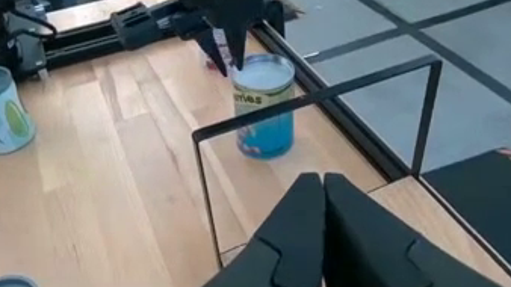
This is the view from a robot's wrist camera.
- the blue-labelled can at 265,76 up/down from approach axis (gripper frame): 0.086 m down
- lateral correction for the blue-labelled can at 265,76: left
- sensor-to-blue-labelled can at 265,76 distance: 0.514 m
